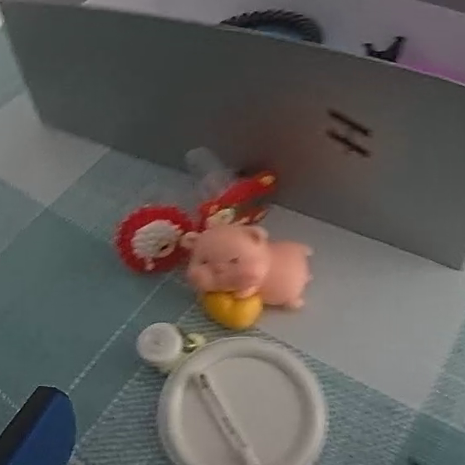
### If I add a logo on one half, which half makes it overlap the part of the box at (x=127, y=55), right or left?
left

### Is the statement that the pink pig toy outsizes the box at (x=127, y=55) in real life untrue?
yes

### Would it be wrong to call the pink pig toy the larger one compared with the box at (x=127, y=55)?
yes

